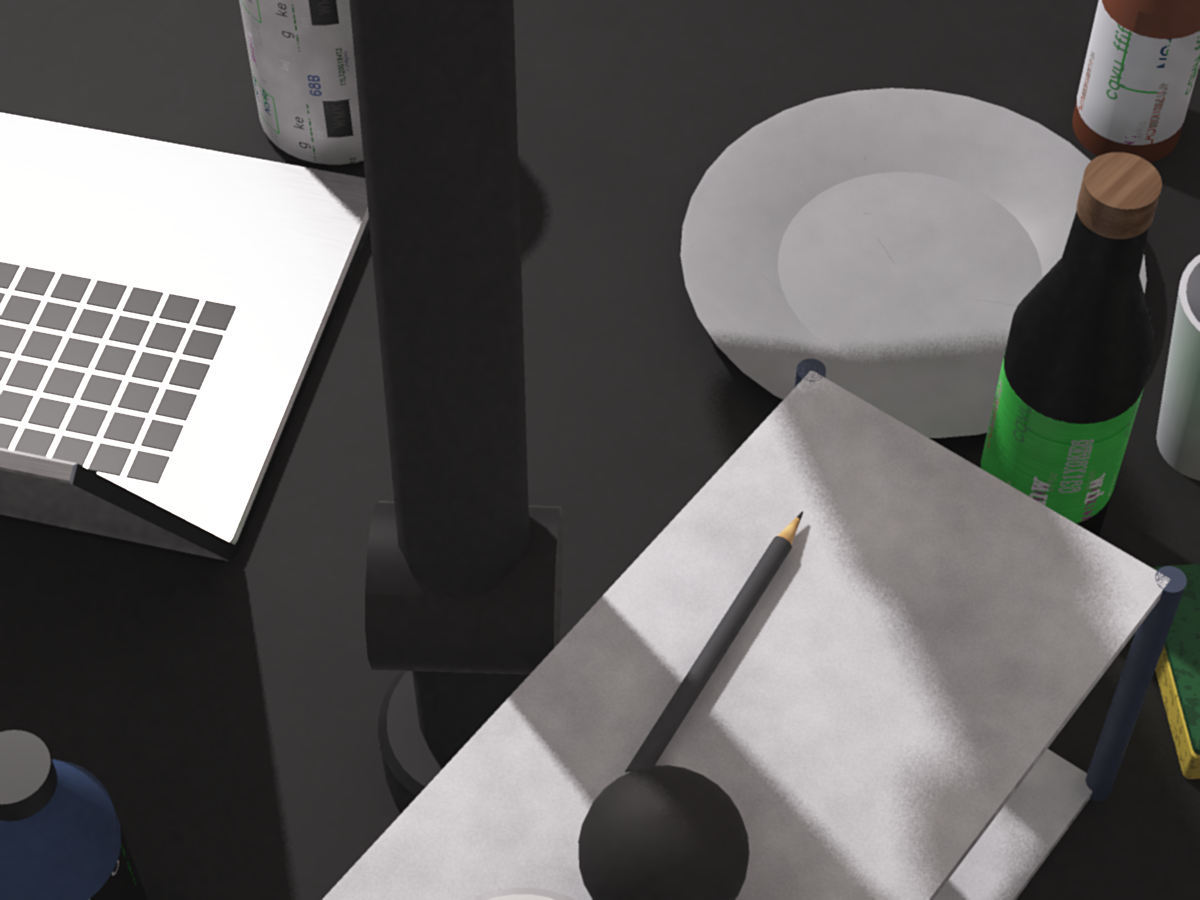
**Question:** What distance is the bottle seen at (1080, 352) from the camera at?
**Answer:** About 94.0 cm

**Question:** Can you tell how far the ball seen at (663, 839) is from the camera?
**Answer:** About 73.8 cm

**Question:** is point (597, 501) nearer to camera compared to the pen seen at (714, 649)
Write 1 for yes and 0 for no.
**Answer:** 0

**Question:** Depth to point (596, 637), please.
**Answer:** About 84.9 cm

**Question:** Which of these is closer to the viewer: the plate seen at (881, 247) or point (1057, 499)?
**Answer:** Point (1057, 499)

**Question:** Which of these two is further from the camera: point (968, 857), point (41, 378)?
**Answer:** Point (41, 378)

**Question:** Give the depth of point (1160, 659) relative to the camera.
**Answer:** About 101.8 cm

